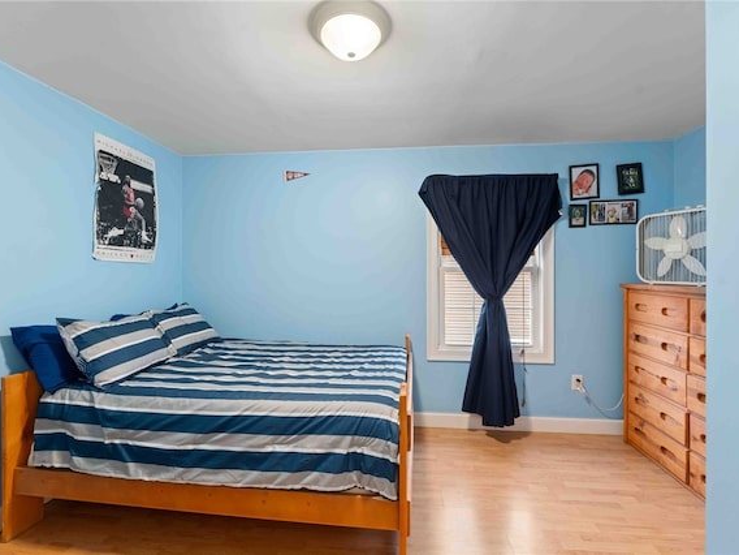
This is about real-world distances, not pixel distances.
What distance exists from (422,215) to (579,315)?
61.5 inches

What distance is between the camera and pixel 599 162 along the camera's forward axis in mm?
3120

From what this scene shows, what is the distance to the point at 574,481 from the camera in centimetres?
238

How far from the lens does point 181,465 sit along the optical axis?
1.77 meters

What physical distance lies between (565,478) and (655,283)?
1.49 m

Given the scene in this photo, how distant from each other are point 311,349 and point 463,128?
2038 mm

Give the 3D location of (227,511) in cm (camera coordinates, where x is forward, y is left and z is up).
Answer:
(175, 66, -108)

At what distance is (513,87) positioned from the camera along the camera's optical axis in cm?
222

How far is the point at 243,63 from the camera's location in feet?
6.38

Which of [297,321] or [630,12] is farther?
[297,321]

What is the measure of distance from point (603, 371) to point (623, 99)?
81.6 inches

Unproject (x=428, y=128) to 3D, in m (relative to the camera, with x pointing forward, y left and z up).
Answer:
(2.81, -0.44, 1.11)

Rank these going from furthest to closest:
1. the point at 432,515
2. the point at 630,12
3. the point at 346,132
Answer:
the point at 346,132 > the point at 432,515 > the point at 630,12

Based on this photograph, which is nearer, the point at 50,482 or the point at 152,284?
the point at 50,482

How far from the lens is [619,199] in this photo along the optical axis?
122 inches

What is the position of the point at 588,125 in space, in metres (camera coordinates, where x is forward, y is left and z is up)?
(2.78, -1.61, 1.12)

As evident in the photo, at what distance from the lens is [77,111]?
7.92ft

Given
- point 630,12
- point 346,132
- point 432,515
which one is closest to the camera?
point 630,12

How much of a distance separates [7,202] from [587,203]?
390cm

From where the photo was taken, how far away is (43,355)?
1.94 m

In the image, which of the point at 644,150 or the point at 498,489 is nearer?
the point at 498,489

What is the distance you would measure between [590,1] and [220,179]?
2.98m

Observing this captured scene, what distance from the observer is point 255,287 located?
3.43 metres
